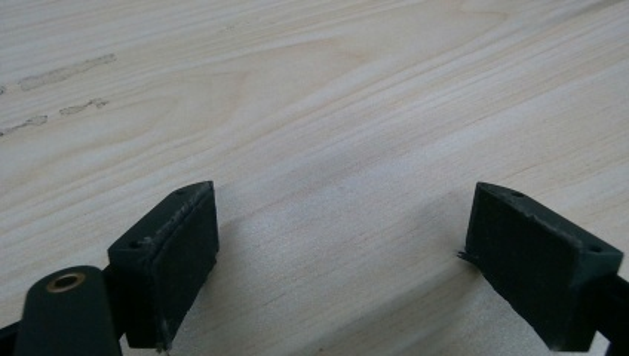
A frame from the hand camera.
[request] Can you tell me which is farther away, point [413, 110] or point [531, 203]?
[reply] Of point [413, 110] and point [531, 203], the one with the larger depth is point [413, 110].
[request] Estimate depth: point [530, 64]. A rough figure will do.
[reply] In camera coordinates, point [530, 64] has a depth of 6 inches.
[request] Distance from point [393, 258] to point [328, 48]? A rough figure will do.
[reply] Point [328, 48] and point [393, 258] are 4 inches apart.
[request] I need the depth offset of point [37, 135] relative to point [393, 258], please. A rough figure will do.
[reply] The range offset of point [37, 135] beyond point [393, 258] is 1 inch.
